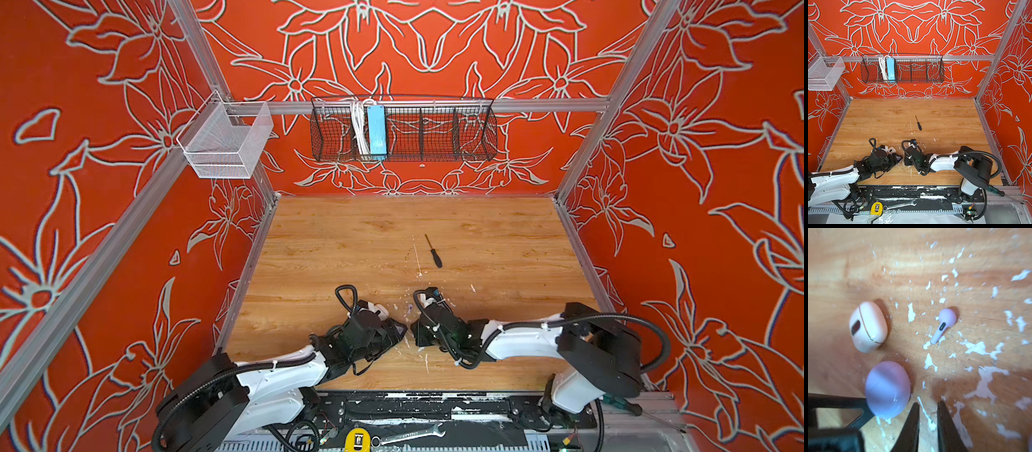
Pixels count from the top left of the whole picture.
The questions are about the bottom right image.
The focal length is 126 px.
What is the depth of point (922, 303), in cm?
13.5
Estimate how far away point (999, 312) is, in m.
0.100
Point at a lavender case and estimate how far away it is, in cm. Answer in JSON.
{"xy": [887, 389], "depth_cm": 11.1}
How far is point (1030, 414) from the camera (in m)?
0.083
